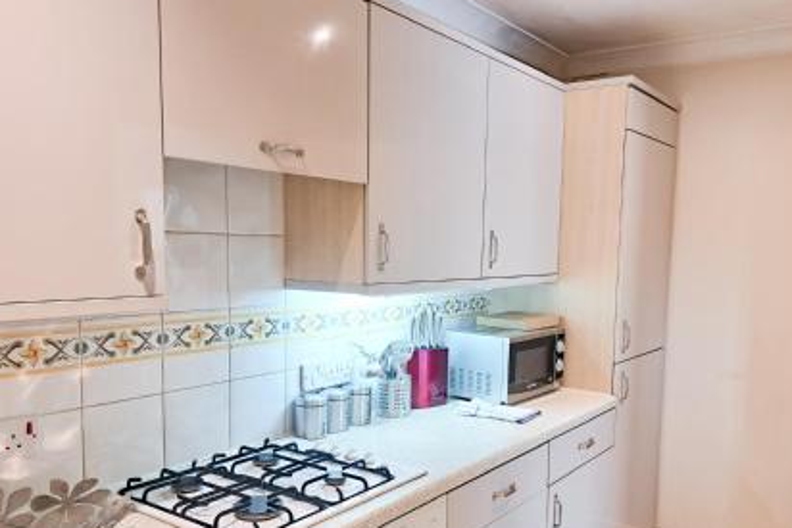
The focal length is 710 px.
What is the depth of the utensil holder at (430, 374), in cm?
264.6
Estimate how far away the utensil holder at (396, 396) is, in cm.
247.7
